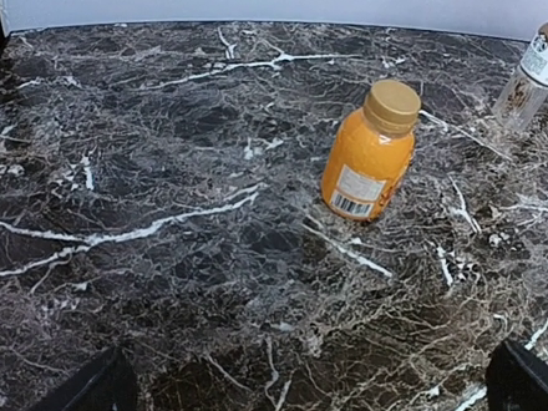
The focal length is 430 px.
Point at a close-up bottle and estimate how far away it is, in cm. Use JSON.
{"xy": [373, 147], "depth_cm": 30.7}
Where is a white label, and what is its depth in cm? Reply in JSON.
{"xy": [544, 64], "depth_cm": 43.4}
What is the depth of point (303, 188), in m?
0.378
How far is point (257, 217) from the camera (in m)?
0.347
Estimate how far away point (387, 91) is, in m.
0.303
